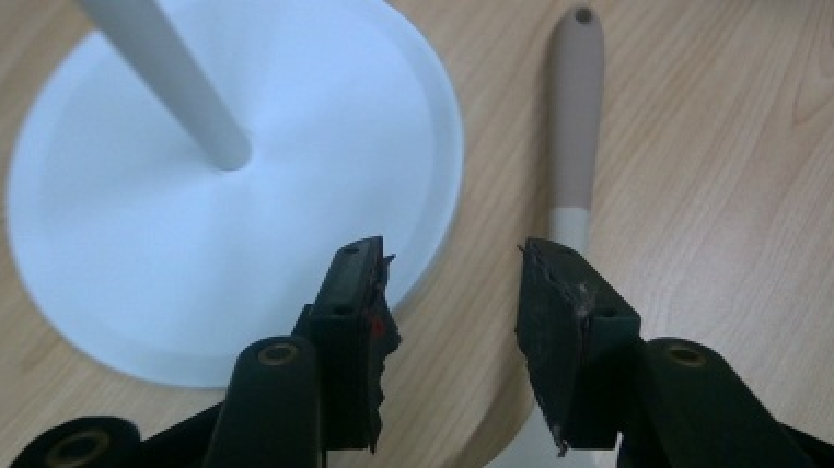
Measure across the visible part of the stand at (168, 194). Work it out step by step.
Physical size ≈ 20.6 cm
Edges: (7, 194), (458, 194)
Size in pixels = 458 − 7 = 451 px
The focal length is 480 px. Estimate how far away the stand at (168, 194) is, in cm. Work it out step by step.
Distance = focal length × physical size / size in pixels = 480 × 20.6 / 451 = 21.9 cm
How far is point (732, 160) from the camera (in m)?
0.213
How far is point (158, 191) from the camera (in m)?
0.213
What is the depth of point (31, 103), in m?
0.244
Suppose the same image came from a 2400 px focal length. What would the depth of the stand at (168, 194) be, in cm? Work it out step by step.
Distance = focal length × physical size / size in pixels = 2400 × 20.6 / 451 = 109.6 cm
